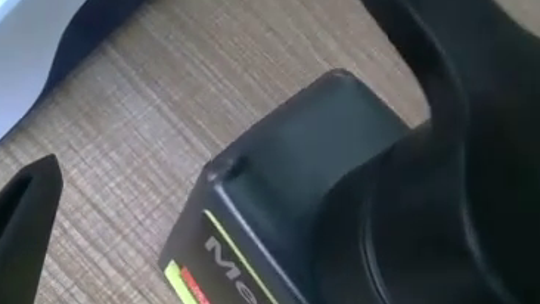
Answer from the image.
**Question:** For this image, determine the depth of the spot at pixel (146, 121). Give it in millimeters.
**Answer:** The camera is 170 mm from the spot at pixel (146, 121).

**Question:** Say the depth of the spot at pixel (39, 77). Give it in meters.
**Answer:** The camera is 0.140 m from the spot at pixel (39, 77).

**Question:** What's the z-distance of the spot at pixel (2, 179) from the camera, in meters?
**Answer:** Looks like 0.146 m.

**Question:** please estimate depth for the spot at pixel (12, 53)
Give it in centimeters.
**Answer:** Maybe 12.0 cm.

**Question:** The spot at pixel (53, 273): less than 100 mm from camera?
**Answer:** No

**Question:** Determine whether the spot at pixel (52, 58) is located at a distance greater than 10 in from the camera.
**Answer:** No

